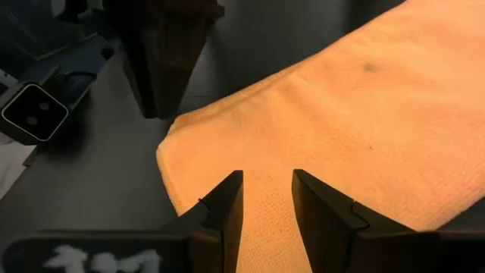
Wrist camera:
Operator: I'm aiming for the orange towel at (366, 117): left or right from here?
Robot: right
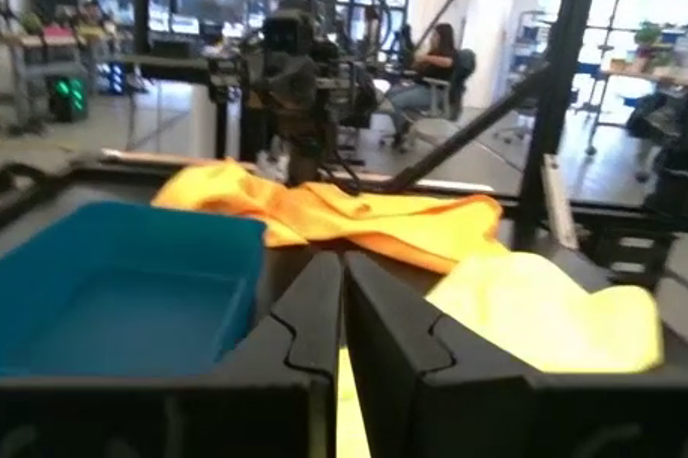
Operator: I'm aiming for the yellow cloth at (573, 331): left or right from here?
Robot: right
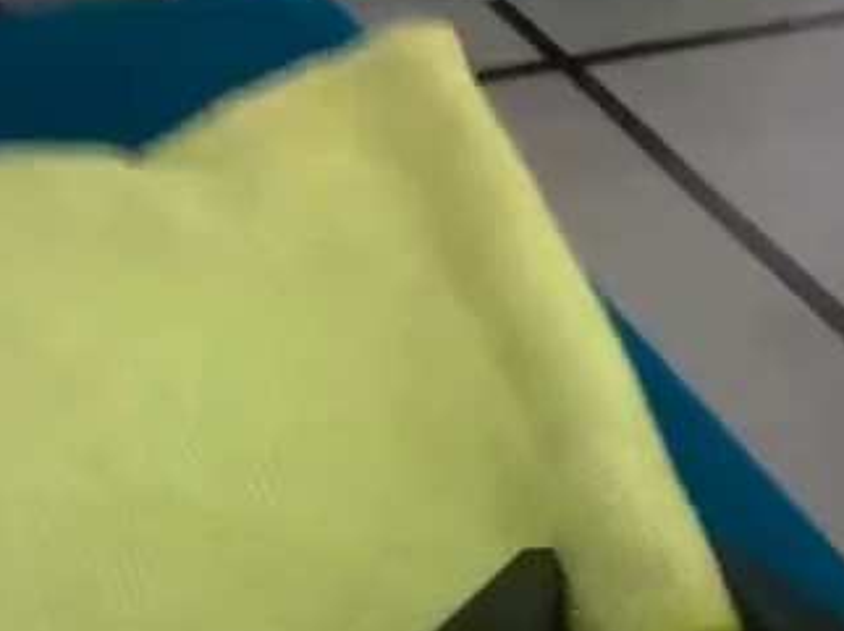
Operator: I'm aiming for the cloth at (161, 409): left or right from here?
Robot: left
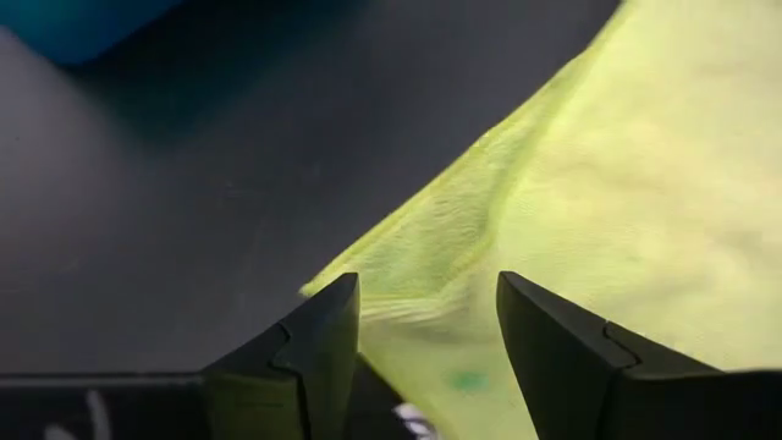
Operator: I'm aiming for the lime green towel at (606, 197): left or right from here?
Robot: right
